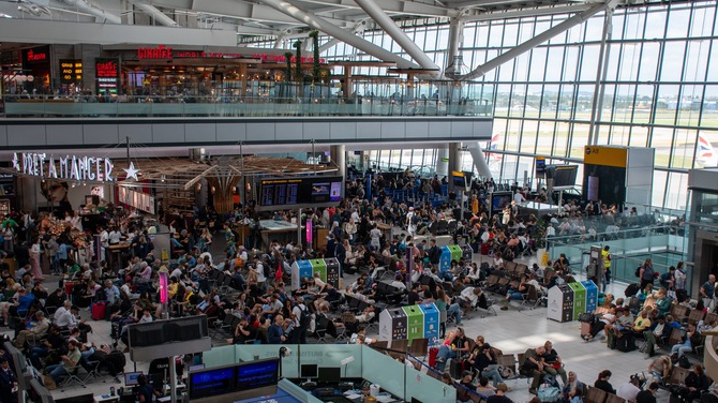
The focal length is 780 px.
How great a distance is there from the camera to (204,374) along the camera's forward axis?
30.8ft

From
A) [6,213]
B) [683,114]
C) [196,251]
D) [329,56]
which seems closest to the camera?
[196,251]

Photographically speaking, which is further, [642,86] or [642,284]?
[642,86]

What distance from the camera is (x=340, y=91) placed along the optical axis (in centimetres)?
3346

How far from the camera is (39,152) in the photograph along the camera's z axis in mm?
26407

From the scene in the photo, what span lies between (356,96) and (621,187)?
11679mm

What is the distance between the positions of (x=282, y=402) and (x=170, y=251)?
12958 mm

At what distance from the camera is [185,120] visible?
29.2 metres

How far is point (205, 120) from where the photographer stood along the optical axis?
1162 inches

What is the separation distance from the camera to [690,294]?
22186 mm

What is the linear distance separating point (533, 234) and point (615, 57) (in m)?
14.2

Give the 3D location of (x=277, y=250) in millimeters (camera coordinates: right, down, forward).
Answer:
(-2460, 1464, 23263)

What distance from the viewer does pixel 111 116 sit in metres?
27.7

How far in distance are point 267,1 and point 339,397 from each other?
24.0 meters

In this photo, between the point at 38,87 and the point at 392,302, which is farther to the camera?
the point at 38,87

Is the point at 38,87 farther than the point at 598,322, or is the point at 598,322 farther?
the point at 38,87

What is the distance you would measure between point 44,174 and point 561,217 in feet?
60.8

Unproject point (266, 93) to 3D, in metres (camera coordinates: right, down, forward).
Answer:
(-3.70, -4.30, 31.04)

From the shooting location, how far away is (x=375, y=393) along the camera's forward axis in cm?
1350

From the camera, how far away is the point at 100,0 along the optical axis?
42.1 m

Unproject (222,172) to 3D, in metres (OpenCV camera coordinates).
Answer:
(-5.53, -1.19, 31.40)

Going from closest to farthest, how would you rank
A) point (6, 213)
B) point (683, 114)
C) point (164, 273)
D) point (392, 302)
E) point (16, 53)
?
point (164, 273) → point (392, 302) → point (6, 213) → point (683, 114) → point (16, 53)

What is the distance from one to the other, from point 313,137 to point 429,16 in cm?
1688
